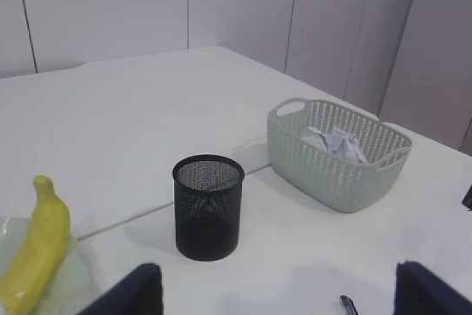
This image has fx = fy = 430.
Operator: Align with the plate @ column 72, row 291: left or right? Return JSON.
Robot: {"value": "left"}
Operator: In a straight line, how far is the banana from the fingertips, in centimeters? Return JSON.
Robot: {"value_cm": 38}
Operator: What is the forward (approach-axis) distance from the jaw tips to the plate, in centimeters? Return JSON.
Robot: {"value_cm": 24}
